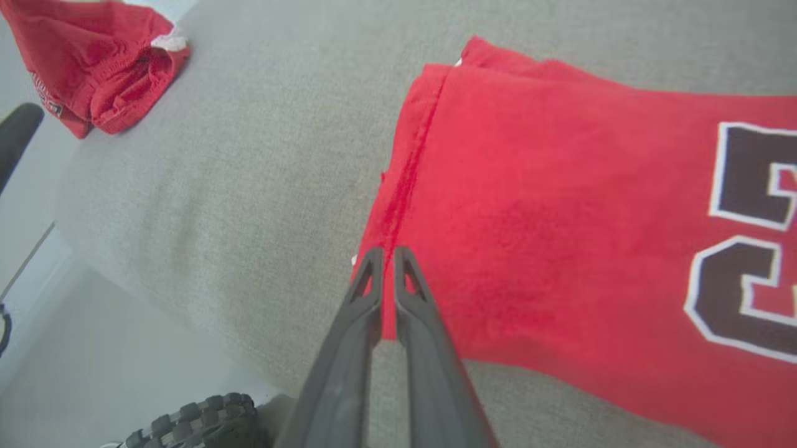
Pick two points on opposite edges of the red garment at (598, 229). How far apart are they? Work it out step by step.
Actual size ≈ 14.5 cm
Opposite edges: (571, 383), (625, 86)
Size in pixels = √((625 − 571)² + (383 − 86)²) = 302 px
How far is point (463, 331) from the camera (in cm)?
14.0
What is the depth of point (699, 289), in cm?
11.4
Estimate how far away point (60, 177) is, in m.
0.405
